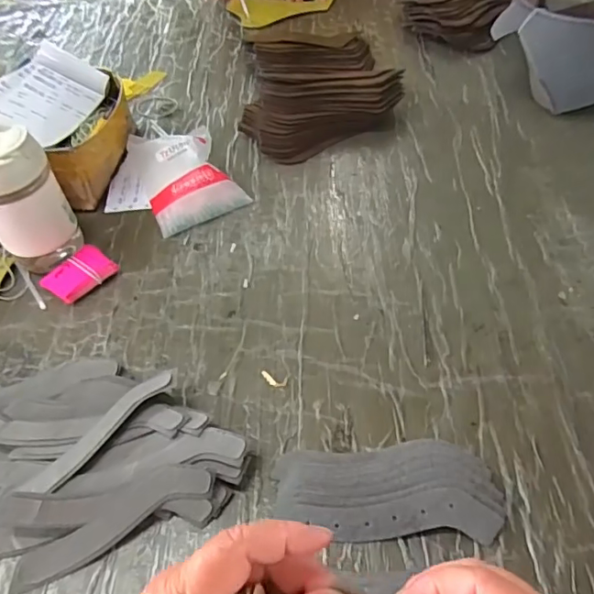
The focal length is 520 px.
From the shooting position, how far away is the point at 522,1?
74.2cm

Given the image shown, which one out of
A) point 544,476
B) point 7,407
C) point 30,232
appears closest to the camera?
point 544,476

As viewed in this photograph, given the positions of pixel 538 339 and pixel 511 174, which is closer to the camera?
pixel 538 339

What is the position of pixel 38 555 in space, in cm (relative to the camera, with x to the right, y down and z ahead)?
(-19.8, 19.7, 39.4)

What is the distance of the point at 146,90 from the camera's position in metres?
0.820

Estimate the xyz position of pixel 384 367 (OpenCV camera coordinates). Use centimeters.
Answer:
(8.4, 6.7, 49.6)

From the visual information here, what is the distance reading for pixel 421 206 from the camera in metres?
0.636

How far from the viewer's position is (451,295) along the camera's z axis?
548mm

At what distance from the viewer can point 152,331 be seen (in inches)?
21.12

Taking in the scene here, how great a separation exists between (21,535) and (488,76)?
0.839 meters

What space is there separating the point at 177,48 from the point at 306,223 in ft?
1.623

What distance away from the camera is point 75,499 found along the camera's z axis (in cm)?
40.4

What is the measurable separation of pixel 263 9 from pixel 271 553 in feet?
3.274

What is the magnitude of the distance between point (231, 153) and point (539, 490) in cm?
55.0

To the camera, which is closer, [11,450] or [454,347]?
[11,450]

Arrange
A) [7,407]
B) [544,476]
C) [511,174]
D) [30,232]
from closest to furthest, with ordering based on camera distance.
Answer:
[544,476] < [7,407] < [30,232] < [511,174]

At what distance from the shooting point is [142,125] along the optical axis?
76.3cm

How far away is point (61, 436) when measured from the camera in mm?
441

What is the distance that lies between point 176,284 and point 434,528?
353mm

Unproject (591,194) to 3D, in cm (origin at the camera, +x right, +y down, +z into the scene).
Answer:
(36.0, -12.5, 63.1)

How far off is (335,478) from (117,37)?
0.878m

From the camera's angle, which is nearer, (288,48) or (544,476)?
(544,476)

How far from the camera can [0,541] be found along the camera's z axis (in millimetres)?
405
